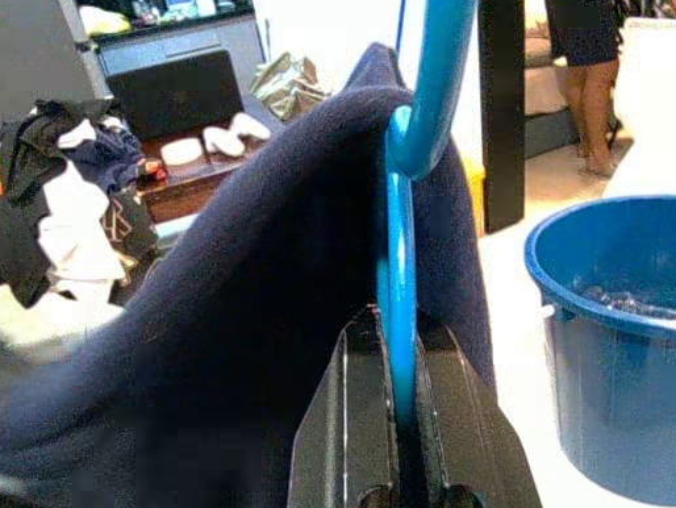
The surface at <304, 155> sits 0.09 m from the camera.
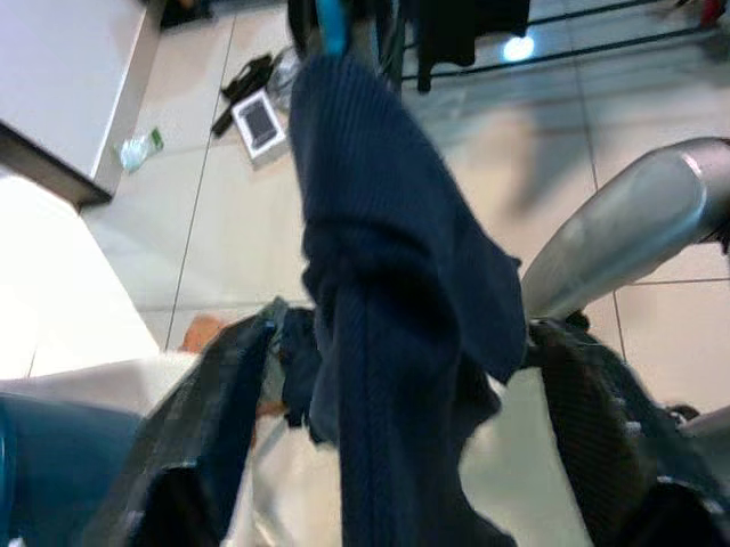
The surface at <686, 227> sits 0.37 m from the camera.
